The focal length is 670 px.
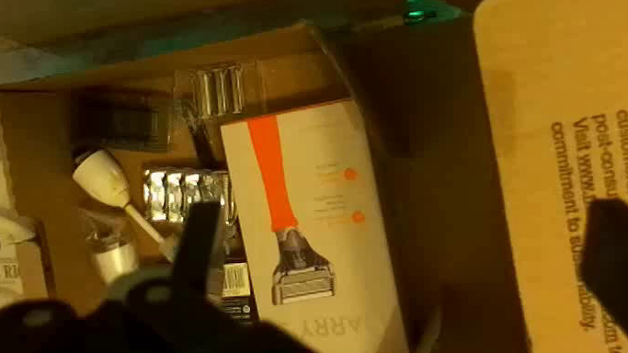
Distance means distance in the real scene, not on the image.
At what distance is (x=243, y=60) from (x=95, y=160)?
148 mm

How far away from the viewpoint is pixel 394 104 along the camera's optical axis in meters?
0.499

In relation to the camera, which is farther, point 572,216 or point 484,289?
point 484,289

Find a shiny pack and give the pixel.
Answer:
(181, 191)

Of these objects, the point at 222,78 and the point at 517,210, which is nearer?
the point at 517,210

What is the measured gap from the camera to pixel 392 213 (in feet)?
1.634

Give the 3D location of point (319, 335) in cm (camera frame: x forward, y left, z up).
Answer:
(50.7, -0.4, -11.7)

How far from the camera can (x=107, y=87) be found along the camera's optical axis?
1.803 feet

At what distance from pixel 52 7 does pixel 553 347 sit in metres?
0.314

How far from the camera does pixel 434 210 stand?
504mm

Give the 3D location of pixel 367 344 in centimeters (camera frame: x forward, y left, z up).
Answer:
(49.8, -3.8, -12.1)

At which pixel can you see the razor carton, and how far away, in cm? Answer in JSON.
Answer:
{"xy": [313, 227], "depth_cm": 49.4}

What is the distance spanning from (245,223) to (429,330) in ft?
0.515

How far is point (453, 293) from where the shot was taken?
508 millimetres

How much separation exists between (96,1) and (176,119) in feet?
0.571

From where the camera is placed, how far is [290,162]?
0.492 meters

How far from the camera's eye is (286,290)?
1.671 ft

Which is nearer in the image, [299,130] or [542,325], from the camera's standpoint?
[542,325]

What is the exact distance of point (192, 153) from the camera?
0.545m
